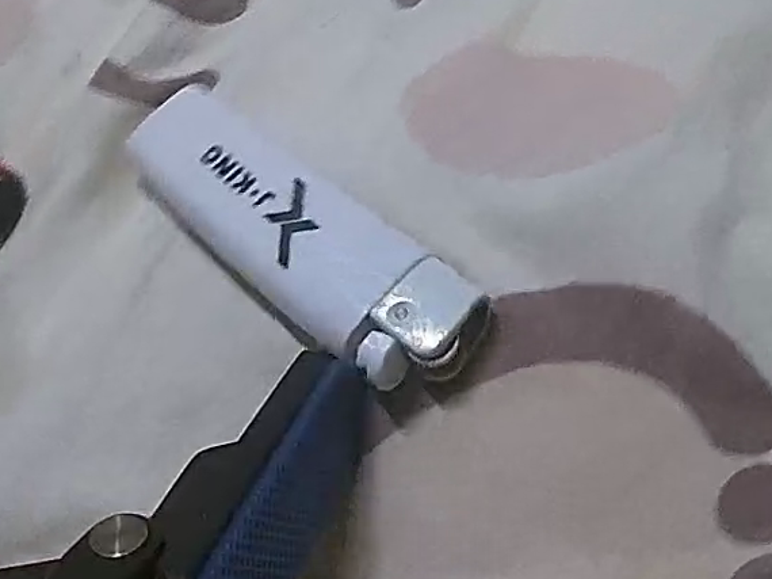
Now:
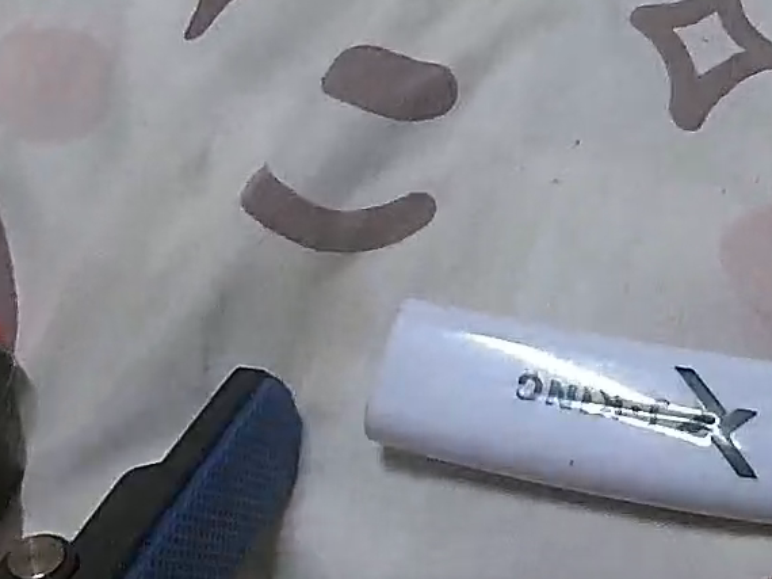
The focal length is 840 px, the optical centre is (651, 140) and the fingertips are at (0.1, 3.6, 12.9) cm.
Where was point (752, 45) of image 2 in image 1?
out of view
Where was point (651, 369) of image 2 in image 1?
[281, 173]
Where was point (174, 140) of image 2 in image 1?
[60, 52]
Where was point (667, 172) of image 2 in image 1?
[380, 40]
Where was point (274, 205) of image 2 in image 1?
[108, 78]
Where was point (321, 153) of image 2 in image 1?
[145, 41]
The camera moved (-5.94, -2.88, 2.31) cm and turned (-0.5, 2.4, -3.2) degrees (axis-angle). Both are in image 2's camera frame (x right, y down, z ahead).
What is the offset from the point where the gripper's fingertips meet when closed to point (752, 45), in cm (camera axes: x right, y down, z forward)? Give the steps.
In image 1: out of view, so can't triangulate
Estimated depth ≈ 14.4 cm
Right of the camera = (x - centre x) × depth / focal length = (752 - 651) × 14.4 / 840 = 1.7 cm
Down from the camera = (y - centre y) × depth / focal length = (45 - 140) × 14.4 / 840 = -1.6 cm
Offset = (right, down, depth) - fingertips = (1.7, -1.6, 14.4) - (0.1, 3.6, 12.9) = (1.6, -5.2, 1.5) cm
If I closed now, would that point be between the fingertips? no
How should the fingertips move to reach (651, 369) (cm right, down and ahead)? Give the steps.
In image 1: (281, 173)
Lens distortion: large, but it has little effect on this depth
With the camera's turn undone = (281, 173) rotated by (0.5, -2.4, 3.2) degrees = (237, 144)
Parallax in x = 237 - 651 = -414 px
Pixels from centre = 237 - 651 = -414 px
Depth = (focal length × move right - pixels from centre × move ahead) / parallax = (840 × (-5.94) - (-414) × 2.31) / (-414) = (-4989.6 - (-956.34)) / (-414) = -4033.26 / (-414) = 9.7 cm
Right of the camera = (x - centre x) × depth / focal length = (651 - 651) × 9.7 / 840 = 0.0 cm
Down from the camera = (y - centre y) × depth / focal length = (369 - 140) × 9.7 / 840 = 2.6 cm
Offset = (right, down, depth) - fingertips = (0.0, 2.6, 9.7) - (0.1, 3.6, 12.9) = (-0.1, -1.0, -3.2) cm
If I closed now, would that point be between the fingertips? maybe
